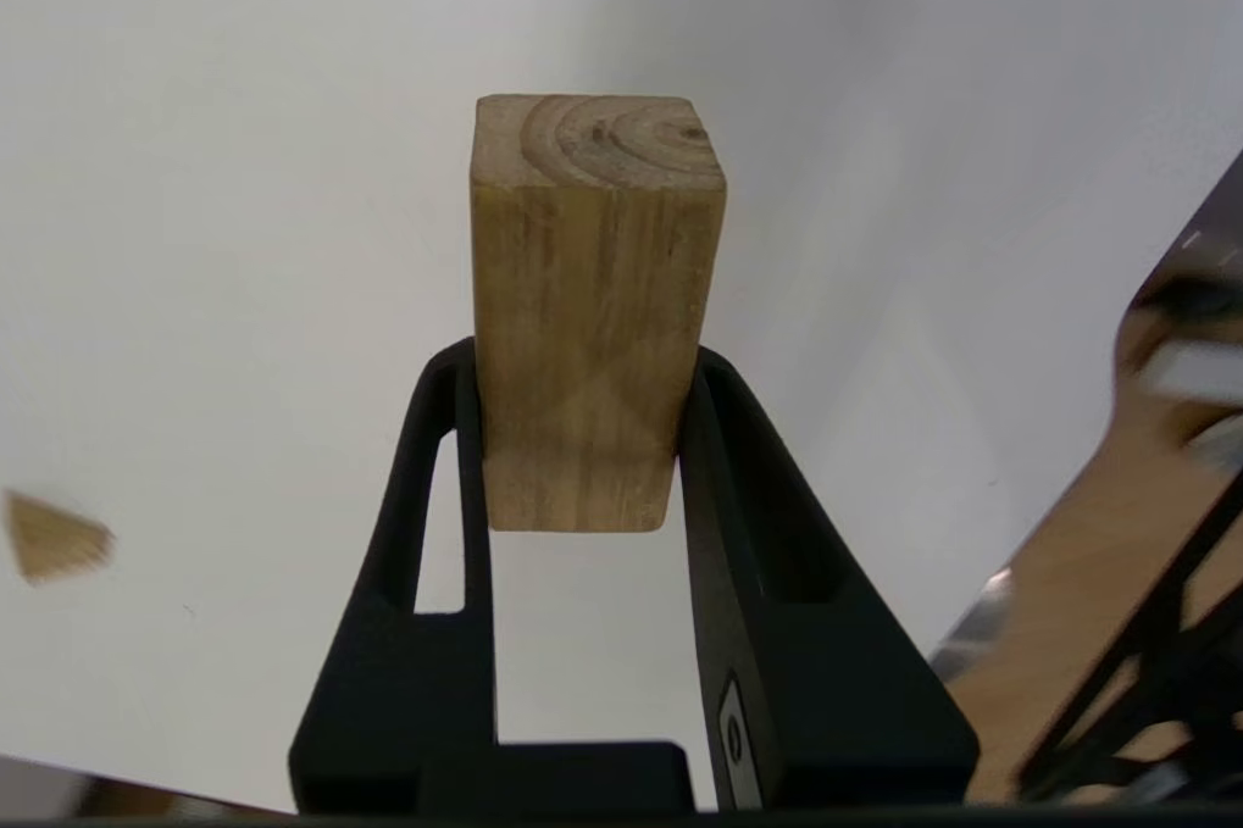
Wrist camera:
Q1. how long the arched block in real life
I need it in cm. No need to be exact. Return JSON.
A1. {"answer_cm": 6}

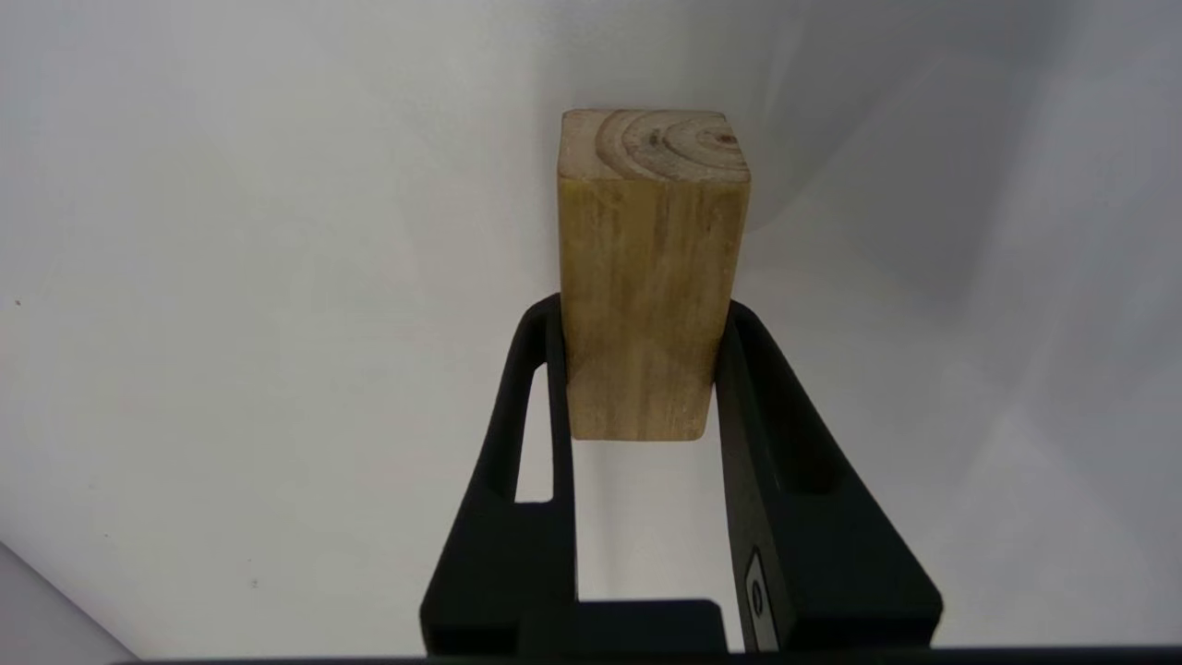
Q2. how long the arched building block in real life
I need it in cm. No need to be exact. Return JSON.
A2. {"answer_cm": 6}

